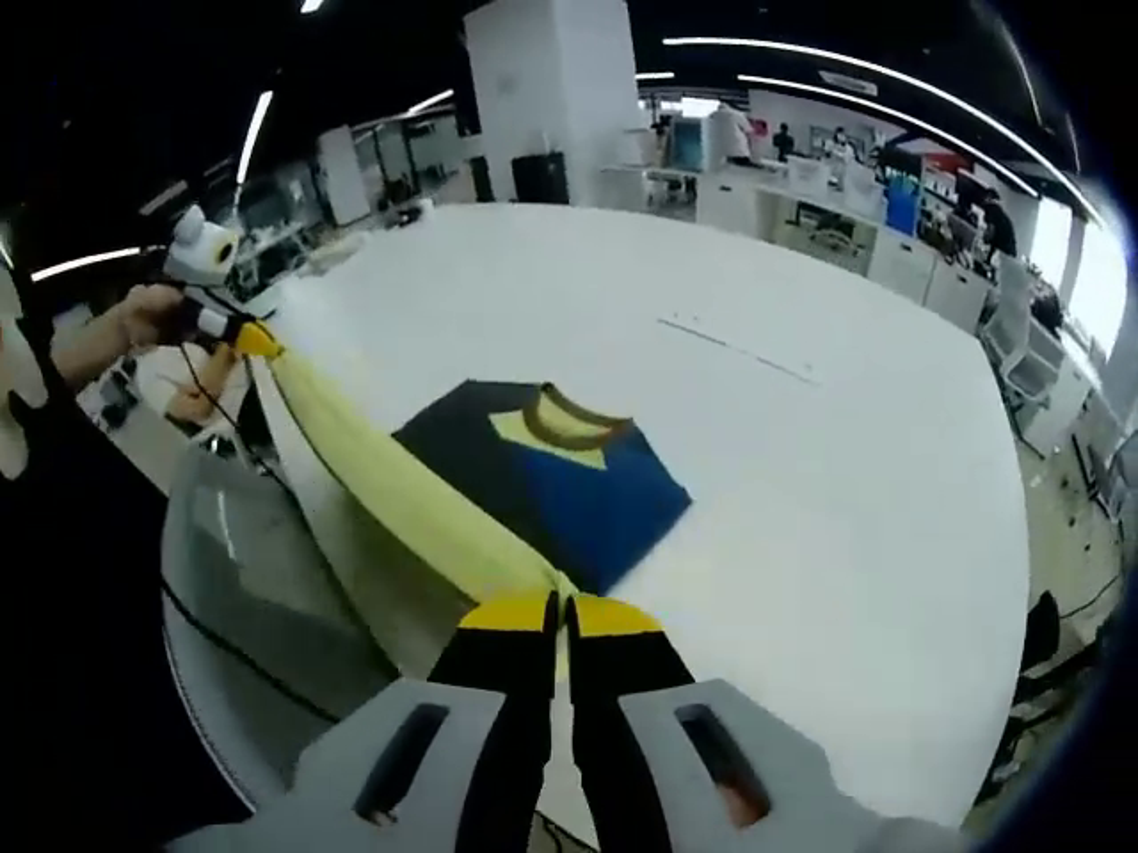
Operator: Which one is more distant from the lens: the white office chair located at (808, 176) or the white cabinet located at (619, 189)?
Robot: the white cabinet
